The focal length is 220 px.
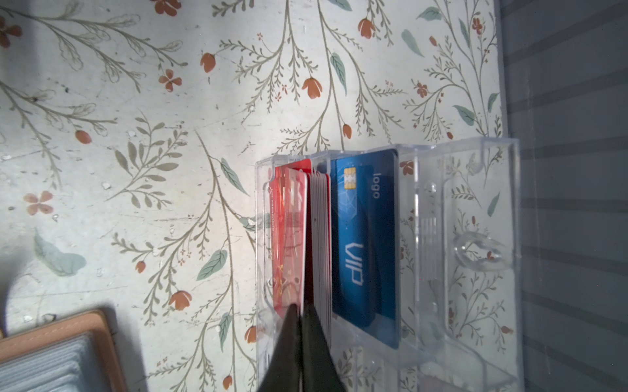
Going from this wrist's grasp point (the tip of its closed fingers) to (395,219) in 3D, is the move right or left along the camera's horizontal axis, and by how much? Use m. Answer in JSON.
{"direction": "right", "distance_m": 0.044}

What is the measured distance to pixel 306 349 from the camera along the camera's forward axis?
0.221 feet

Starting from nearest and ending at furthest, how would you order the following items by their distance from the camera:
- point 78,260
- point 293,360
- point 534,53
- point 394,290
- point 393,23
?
point 293,360 < point 394,290 < point 78,260 < point 393,23 < point 534,53

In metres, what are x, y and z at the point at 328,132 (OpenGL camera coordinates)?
(0.021, 0.044, -0.176)

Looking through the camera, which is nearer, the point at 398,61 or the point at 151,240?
the point at 151,240

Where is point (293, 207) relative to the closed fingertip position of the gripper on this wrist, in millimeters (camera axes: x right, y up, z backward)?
(-4, 43, -18)

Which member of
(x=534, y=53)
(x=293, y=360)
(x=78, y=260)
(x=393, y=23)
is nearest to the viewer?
(x=293, y=360)

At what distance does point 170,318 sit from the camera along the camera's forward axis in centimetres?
13.7

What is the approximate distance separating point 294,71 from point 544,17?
1.006ft

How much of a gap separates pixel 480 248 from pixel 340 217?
0.675ft

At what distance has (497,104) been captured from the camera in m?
0.248

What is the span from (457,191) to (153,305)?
274 mm

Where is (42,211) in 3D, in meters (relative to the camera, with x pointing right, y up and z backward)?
(-0.139, -0.010, -0.117)

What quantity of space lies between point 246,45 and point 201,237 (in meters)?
0.127

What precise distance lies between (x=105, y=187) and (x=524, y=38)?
44.0 cm

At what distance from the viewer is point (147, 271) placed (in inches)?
5.24

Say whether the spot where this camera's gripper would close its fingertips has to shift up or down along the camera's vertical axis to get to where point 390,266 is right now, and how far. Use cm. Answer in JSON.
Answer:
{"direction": "up", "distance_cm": 1.8}

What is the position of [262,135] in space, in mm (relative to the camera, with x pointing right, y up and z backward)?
(-29, 37, -158)

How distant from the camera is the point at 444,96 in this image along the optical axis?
22.0cm

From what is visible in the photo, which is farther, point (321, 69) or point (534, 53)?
point (534, 53)

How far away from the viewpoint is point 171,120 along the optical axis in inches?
5.44

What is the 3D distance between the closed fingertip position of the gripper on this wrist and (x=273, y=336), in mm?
60

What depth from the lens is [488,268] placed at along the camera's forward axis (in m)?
0.241

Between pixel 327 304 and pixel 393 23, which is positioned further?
pixel 393 23

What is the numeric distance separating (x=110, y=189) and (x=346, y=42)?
194 millimetres

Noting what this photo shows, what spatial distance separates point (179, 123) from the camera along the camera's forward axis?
140 mm

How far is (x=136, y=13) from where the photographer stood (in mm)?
132
